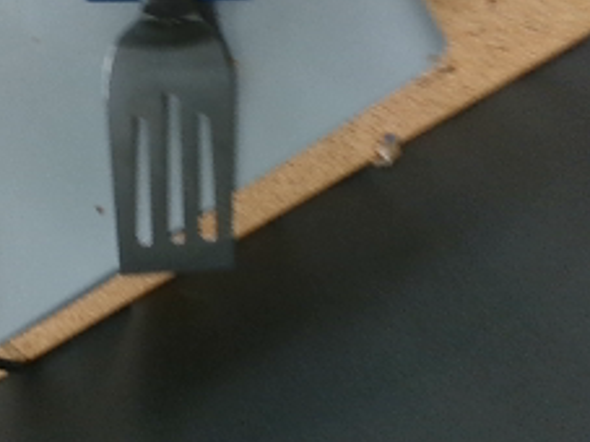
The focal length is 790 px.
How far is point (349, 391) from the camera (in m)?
0.388
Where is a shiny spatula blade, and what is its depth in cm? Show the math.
Location: (170, 76)
Endpoints: (109, 137), (231, 131)
Size in pixels = √((231 − 109)² + (137 − 131)²) = 122 px
Actual size ≈ 4.1 cm
Distance from the camera = focal length × actual size ÷ size in pixels = 790 × 4.1 ÷ 122 = 26.5 cm
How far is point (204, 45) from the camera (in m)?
0.254
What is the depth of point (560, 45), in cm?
52.6
